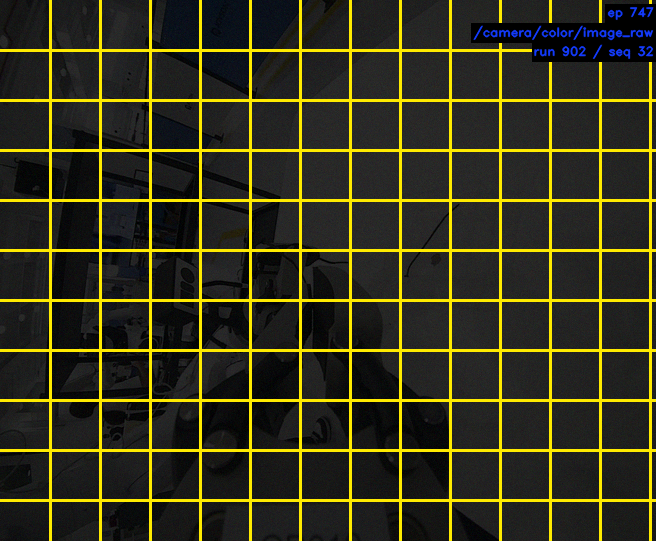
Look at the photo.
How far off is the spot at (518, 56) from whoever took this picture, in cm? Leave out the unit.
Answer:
22.1
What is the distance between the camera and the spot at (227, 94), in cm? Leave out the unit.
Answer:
286.1
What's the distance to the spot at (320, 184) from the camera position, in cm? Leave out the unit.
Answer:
48.6
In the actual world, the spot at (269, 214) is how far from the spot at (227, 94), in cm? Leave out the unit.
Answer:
276.3
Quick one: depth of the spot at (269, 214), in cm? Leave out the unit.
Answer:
117.9
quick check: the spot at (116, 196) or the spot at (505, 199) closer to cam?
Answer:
spot at (505, 199)
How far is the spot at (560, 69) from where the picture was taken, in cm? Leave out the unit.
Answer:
19.1
